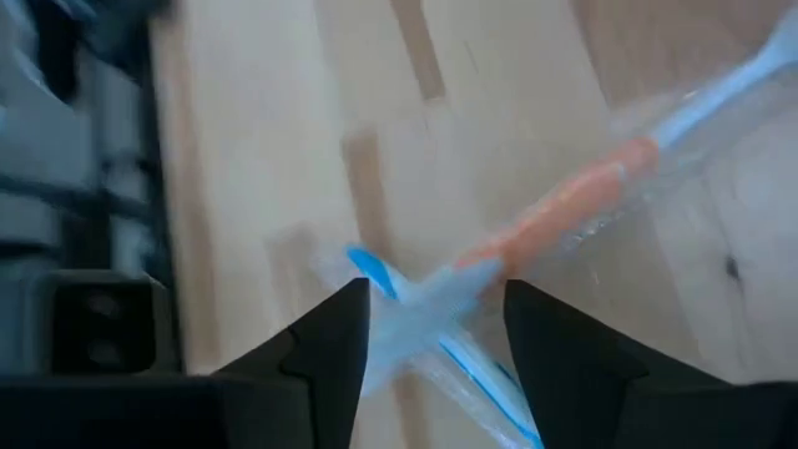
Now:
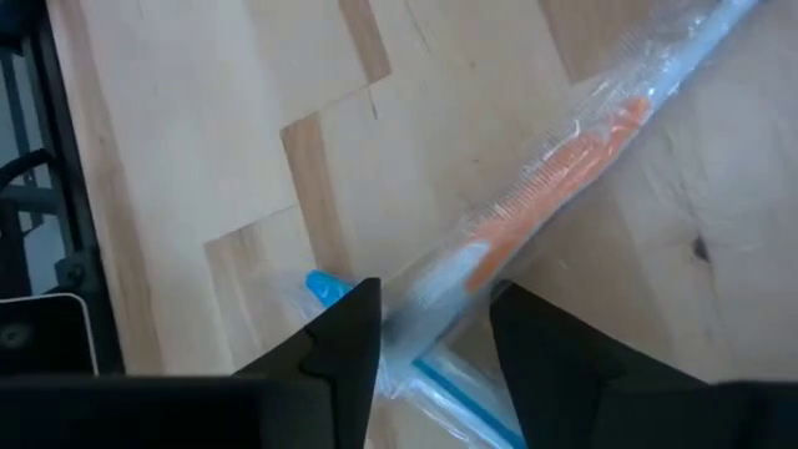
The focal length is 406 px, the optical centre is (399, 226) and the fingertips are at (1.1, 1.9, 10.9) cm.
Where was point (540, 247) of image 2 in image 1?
[575, 258]
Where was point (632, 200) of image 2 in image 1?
[668, 223]
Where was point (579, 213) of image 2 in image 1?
[616, 231]
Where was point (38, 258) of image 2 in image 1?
[125, 247]
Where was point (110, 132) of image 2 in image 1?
[195, 143]
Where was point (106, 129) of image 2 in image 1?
[193, 139]
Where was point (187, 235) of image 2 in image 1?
[252, 231]
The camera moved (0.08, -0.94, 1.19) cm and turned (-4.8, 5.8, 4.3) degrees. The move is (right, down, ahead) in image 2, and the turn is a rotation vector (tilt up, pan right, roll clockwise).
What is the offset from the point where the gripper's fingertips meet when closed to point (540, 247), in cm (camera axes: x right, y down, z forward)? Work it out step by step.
Same point in image 1: (575, 258)
Lens distortion: small
Corrected for the turn = (575, 258) rotated by (4.8, -5.8, -4.3) degrees = (528, 212)
Disparity in y = 212 - 247 = -35 px
Pixels from centre = 212 - 226 = -14 px
Depth = (focal length * move down - pixels from centre * move ahead) / disparity = (406 * (-0.94) - (-14) * 1.19) / (-35) = (-381.64 - (-16.66)) / (-35) = -364.98 / (-35) = 10.4 cm
Right of the camera = (x - centre x) * depth / focal length = (540 - 399) * 10.4 / 406 = 3.6 cm
Down from the camera = (y - centre y) * depth / focal length = (247 - 226) * 10.4 / 406 = 0.5 cm
From the fingertips = (right, down, depth) - fingertips = (3.6, 0.5, 10.4) - (1.1, 1.9, 10.9) = (2.5, -1.4, -0.5) cm
Between the fingers? maybe
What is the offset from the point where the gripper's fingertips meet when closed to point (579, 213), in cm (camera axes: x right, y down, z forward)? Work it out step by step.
Same point in image 1: (616, 231)
Lens distortion: small
Corrected for the turn = (616, 231) rotated by (4.8, -5.8, -4.3) degrees = (565, 183)
Disparity in y = 183 - 213 = -30 px
Pixels from centre = 183 - 226 = -43 px
Depth = (focal length * move down - pixels from centre * move ahead) / disparity = (406 * (-0.94) - (-43) * 1.19) / (-30) = (-381.64 - (-51.17)) / (-30) = -330.47 / (-30) = 11.0 cm
Right of the camera = (x - centre x) * depth / focal length = (579 - 399) * 11.0 / 406 = 4.9 cm
Down from the camera = (y - centre y) * depth / focal length = (213 - 226) * 11.0 / 406 = -0.4 cm
From the fingertips = (right, down, depth) - fingertips = (4.9, -0.4, 11.0) - (1.1, 1.9, 10.9) = (3.8, -2.3, 0.1) cm
Between the fingers? no
